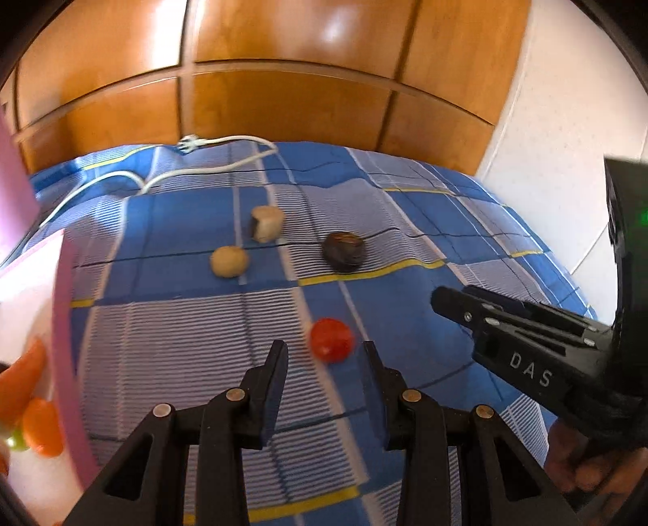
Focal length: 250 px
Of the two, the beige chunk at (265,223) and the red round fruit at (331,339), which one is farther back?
The beige chunk.

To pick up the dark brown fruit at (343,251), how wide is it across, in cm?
Approx. 4.0 cm.

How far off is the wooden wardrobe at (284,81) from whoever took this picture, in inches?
Approx. 12.4 in.

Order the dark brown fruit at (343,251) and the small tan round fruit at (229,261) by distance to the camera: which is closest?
The small tan round fruit.

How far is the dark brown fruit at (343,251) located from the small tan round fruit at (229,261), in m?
Approx. 0.094 m.

